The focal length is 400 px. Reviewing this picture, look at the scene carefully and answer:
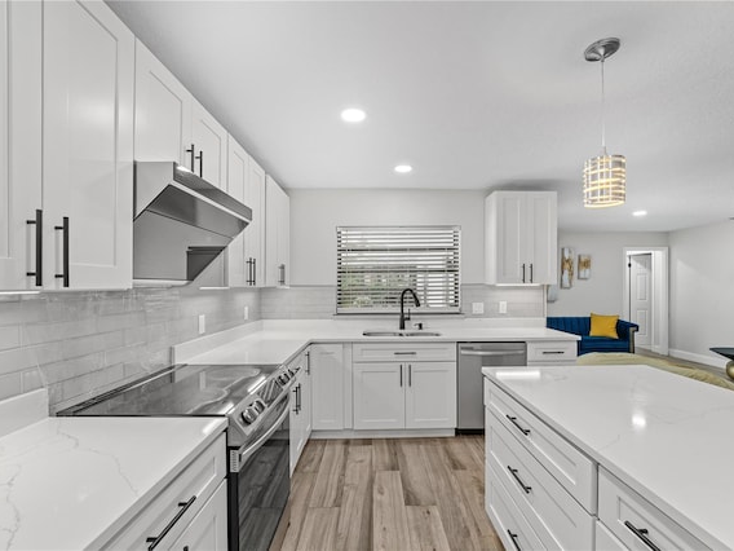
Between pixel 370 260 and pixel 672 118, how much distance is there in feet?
9.28

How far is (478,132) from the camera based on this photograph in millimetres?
2749

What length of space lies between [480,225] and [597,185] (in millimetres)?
2310

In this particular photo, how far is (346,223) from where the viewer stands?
4352 mm

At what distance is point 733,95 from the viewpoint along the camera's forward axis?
2182 mm

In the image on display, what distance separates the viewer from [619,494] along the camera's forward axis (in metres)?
1.03

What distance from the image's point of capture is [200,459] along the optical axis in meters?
1.28

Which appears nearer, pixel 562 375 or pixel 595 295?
pixel 562 375

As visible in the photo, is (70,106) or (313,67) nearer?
(70,106)

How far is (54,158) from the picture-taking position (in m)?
1.08

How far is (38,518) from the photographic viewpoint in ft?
2.78

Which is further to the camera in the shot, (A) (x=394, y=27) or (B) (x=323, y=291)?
(B) (x=323, y=291)

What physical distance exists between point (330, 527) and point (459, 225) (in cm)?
310

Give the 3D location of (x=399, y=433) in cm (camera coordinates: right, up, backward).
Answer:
(30, -144, -364)

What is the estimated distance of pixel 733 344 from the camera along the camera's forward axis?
21.0 ft

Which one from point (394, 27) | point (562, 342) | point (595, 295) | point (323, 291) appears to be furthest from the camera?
point (595, 295)

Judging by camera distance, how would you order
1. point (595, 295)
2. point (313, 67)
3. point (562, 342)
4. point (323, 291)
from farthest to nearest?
point (595, 295) > point (323, 291) > point (562, 342) > point (313, 67)

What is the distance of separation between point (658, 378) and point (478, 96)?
1.71 metres

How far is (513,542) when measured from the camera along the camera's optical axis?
1.77m

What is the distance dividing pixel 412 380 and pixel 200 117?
267cm

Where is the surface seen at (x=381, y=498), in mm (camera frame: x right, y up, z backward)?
(99, -1440, -2590)

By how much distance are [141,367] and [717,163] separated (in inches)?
185

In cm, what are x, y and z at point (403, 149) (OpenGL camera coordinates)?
(29, 97, -309)
